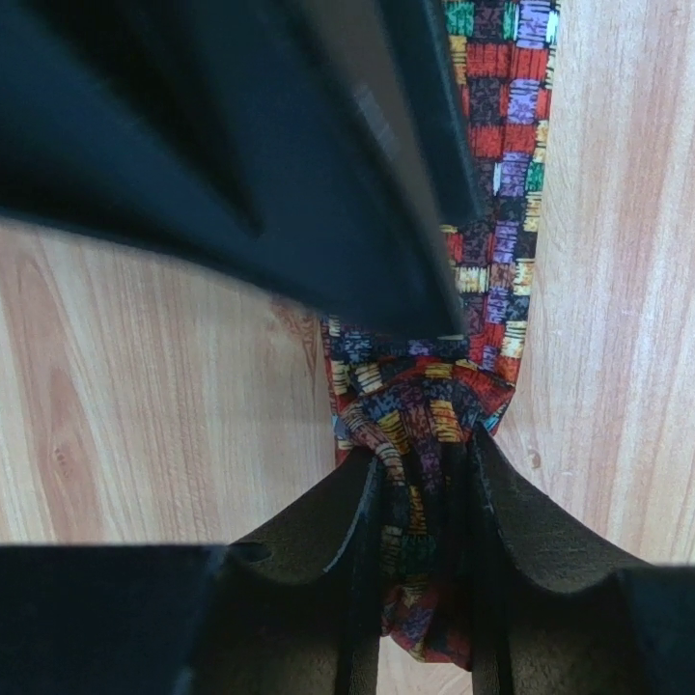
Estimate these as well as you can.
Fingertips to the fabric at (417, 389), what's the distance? 2.5 centimeters
